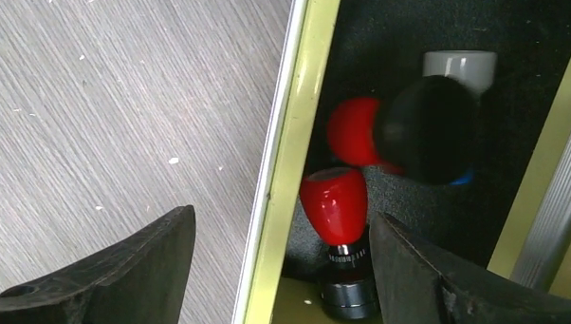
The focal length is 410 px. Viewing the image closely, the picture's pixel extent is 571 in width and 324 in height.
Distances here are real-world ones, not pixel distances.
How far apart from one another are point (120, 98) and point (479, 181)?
0.711 feet

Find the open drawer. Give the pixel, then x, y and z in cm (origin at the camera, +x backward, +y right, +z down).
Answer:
[301,85], at (-17.0, 0.6, -3.2)

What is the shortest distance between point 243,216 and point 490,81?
0.531 feet

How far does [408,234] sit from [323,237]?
106mm

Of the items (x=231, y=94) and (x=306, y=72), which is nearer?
(x=306, y=72)

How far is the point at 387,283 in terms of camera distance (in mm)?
123

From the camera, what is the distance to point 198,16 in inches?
9.26

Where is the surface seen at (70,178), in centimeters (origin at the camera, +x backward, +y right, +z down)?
(-26.4, -13.9, 1.0)

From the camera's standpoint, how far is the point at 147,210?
0.267 metres

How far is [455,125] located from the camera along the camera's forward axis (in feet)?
0.513

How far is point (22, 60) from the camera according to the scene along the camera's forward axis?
0.246 metres

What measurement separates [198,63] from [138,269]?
0.557 feet

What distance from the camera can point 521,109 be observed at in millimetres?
220

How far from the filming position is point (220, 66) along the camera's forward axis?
0.242 m

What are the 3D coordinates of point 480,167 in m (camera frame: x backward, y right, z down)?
(-0.229, 0.110, 0.003)

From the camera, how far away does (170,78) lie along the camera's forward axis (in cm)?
24.5

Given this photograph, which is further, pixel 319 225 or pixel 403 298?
pixel 319 225

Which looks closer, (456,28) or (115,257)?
(115,257)
